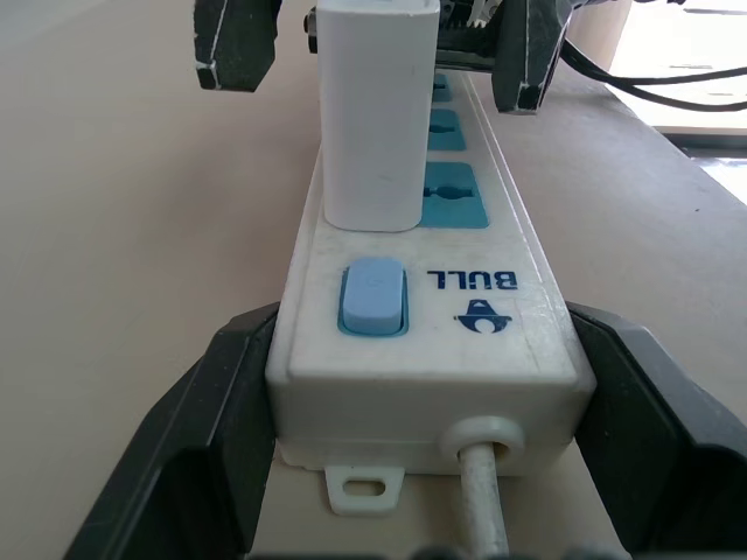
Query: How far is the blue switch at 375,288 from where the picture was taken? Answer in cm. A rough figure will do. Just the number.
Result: 9
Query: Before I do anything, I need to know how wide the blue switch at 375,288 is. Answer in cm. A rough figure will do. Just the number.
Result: 1
